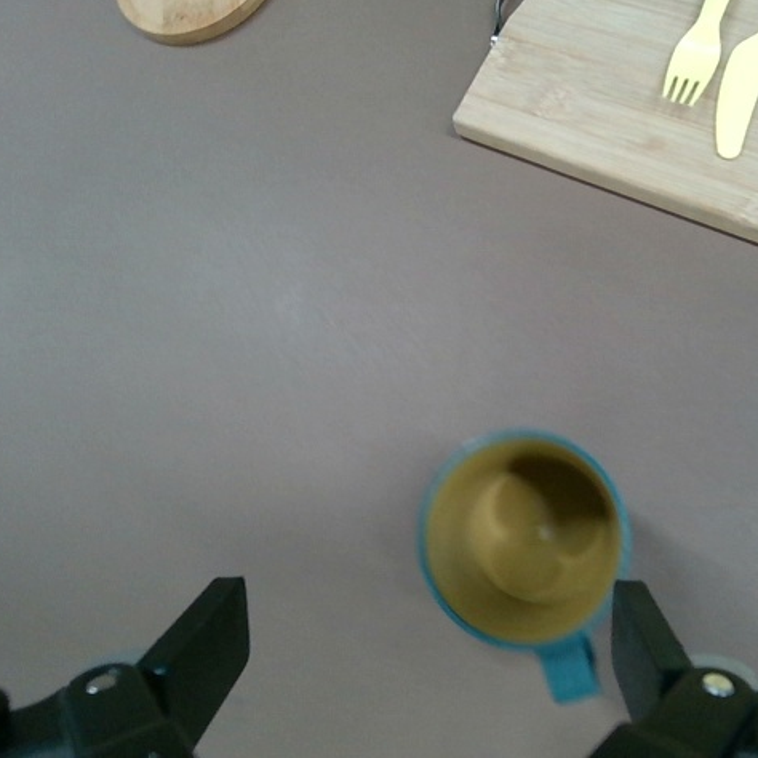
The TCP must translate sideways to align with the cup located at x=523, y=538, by 3.9 centimeters to the right.
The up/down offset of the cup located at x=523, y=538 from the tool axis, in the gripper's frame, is 3.5 centimeters down.
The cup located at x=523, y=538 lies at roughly 32.8 centimeters from the camera.
